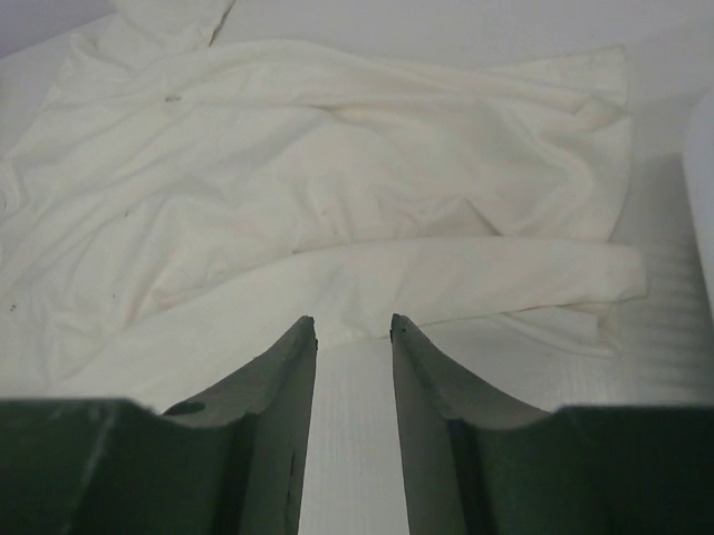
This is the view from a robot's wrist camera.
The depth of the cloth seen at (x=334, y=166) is 0.361 metres.
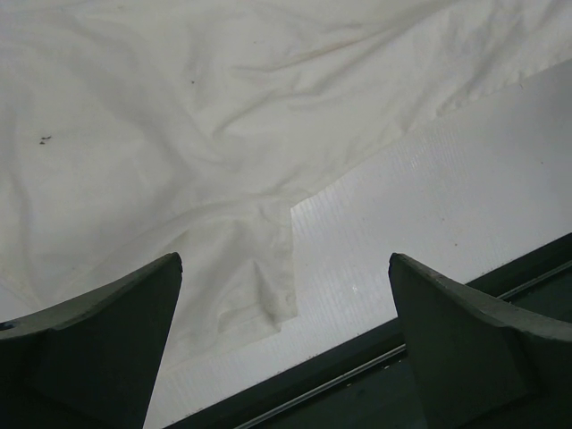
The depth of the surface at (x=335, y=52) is 0.320 metres.
